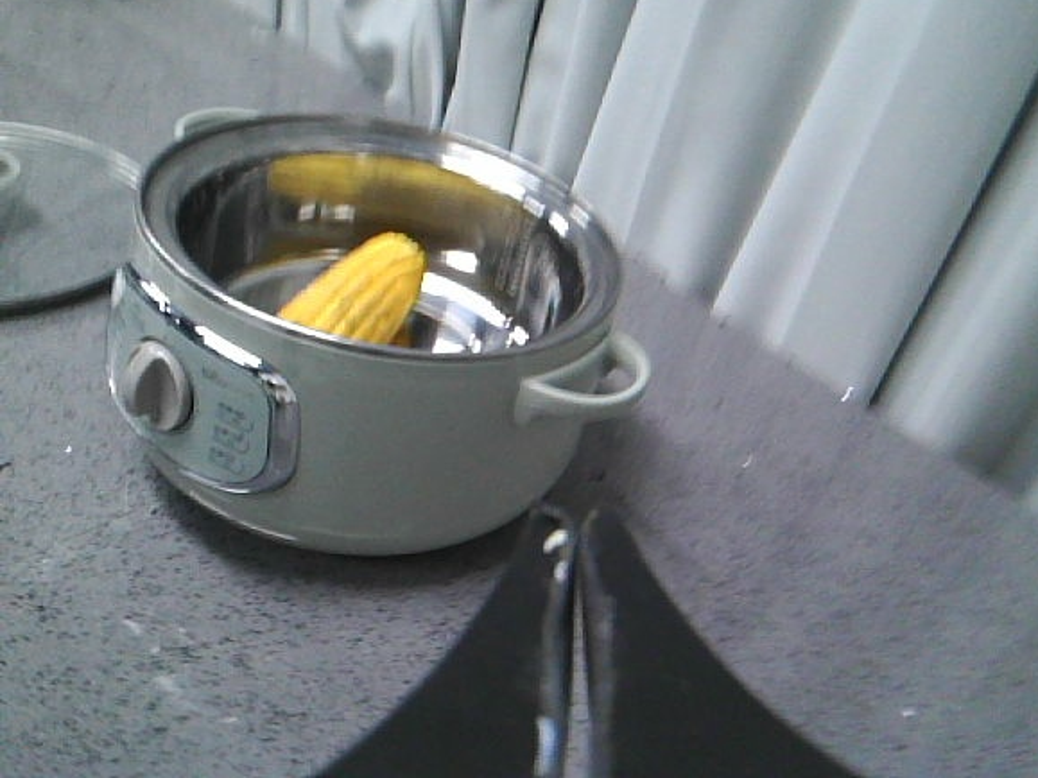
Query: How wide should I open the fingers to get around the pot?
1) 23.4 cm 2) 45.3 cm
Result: 1
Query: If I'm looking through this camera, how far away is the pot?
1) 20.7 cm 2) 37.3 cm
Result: 2
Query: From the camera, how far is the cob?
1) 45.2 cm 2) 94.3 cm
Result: 1
